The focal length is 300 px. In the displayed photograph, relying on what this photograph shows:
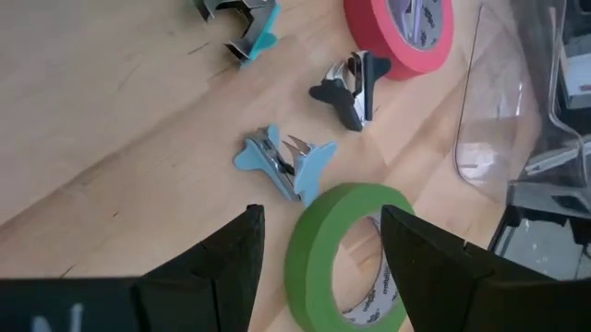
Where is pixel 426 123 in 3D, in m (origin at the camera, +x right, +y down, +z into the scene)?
(0.126, -0.045, 0.293)

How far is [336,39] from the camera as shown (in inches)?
8.83

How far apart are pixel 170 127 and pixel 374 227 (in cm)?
17.6

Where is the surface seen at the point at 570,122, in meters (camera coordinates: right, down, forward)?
(0.424, -0.073, 0.461)

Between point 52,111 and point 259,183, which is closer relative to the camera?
point 52,111

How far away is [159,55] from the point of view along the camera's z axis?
0.501 feet

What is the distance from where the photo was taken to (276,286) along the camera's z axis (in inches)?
7.66

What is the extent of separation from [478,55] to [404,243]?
366mm

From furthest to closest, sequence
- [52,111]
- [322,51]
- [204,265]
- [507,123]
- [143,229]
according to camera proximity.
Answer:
[507,123], [322,51], [143,229], [52,111], [204,265]

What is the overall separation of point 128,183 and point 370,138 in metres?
0.177

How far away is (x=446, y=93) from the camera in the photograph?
316 millimetres

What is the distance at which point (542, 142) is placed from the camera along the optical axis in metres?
0.466

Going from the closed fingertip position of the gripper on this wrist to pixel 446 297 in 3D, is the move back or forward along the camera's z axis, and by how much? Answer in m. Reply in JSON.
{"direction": "back", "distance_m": 0.042}

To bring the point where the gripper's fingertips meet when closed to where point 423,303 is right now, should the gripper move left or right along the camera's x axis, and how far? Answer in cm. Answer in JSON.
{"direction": "right", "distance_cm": 2.3}

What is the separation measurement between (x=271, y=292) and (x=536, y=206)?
0.357 meters

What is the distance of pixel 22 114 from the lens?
123mm

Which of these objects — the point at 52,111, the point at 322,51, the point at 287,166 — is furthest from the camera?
the point at 322,51

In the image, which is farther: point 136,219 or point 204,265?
point 136,219

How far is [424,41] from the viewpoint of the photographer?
0.835 ft

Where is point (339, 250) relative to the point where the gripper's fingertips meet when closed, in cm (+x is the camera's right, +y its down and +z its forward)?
(2.1, 4.3, 11.7)

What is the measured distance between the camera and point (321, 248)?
0.183 meters

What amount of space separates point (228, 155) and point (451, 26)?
24.2 centimetres

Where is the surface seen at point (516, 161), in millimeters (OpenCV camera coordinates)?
(312, -10, 422)

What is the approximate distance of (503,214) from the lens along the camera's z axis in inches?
15.84

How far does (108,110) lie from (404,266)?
14.3cm

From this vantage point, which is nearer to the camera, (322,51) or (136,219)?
(136,219)

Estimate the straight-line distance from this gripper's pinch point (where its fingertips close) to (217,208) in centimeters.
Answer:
8.4
